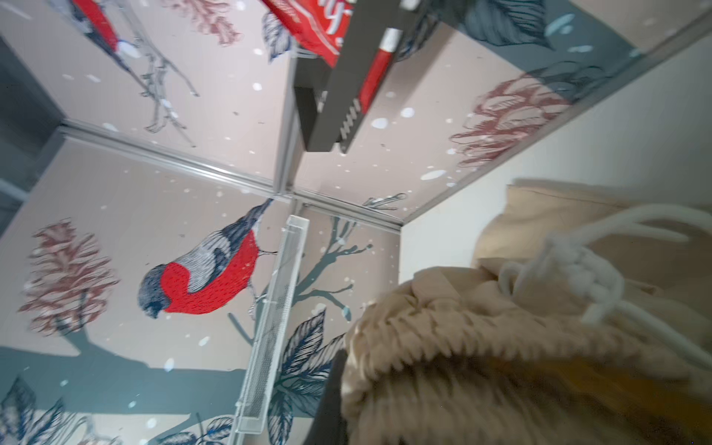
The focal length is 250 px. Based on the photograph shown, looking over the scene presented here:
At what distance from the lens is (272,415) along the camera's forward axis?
60.8cm

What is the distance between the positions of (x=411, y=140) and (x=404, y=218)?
0.351m

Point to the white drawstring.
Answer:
[578, 269]

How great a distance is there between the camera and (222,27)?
395 mm

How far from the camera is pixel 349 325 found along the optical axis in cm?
73.9

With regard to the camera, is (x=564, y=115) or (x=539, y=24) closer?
(x=539, y=24)

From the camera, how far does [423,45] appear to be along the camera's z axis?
0.377 m

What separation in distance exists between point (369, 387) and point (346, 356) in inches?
0.61

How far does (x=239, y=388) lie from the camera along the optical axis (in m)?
0.603

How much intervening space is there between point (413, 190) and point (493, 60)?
0.367 m

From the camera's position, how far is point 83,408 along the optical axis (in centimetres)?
50.6

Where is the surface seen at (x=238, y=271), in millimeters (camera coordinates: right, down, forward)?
(-317, 135, 682)

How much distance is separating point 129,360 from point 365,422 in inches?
29.26

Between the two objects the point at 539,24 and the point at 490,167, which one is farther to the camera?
the point at 490,167

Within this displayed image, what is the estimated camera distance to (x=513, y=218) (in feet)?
1.440

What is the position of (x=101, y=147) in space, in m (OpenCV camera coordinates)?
(-0.665, -0.177, 0.654)

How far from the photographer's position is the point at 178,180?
69.8 centimetres

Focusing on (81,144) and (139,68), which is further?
(81,144)
